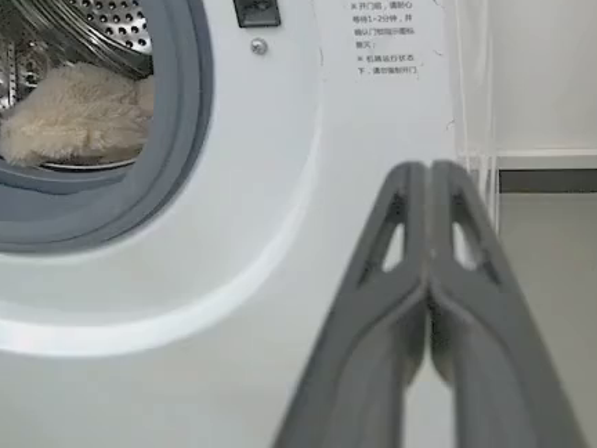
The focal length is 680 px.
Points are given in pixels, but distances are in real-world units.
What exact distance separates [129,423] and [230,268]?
190mm

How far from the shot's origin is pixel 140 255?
0.488 m

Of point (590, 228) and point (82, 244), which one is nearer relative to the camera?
point (82, 244)

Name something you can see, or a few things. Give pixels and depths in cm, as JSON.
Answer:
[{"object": "plush toy", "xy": [78, 116], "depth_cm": 54.5}]

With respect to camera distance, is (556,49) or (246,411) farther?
(556,49)

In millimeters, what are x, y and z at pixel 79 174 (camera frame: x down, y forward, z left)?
(-39, 558, 166)

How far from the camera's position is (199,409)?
54.6 centimetres

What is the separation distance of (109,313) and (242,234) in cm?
14.0

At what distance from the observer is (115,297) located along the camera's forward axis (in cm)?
52.0

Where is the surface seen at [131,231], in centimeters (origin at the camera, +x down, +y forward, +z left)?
(0.4, 47.9, 10.8)

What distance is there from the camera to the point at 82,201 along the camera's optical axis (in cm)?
49.5

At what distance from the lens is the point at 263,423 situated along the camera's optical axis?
1.762 ft

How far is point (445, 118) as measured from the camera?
0.335m

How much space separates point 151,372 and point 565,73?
61.1 cm

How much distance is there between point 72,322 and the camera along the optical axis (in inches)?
21.53

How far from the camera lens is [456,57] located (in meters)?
0.346

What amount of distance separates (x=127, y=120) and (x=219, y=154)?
0.569ft
